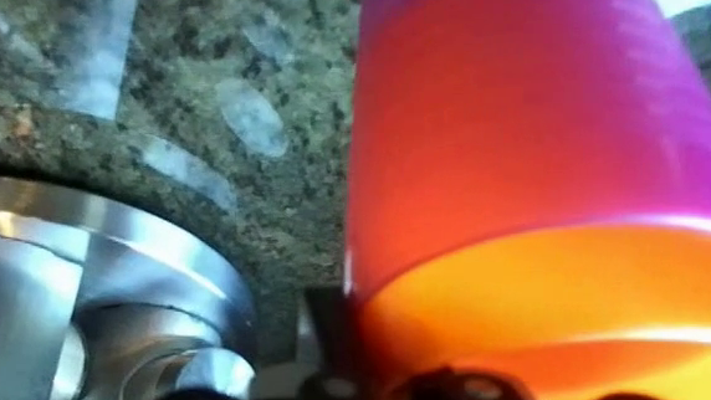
- closest between point [486, 145] and point [83, 175]: point [486, 145]
- real distance the purple cup at pixel [658, 102] to point [285, 8] (centimetres): 13.8
- point [583, 272] to point [290, 293] straight line (centimetres): 27.9
- the purple cup at pixel [658, 102] distance from viewpoint (centimetres): 16.0
- distance point [486, 145] to point [83, 175] (centimetres): 22.4
- camera depth of point [583, 272] (centimetres): 13.9
- point [285, 8] depth (centimetres): 27.2
- point [193, 57] z-depth (centimetres): 28.8
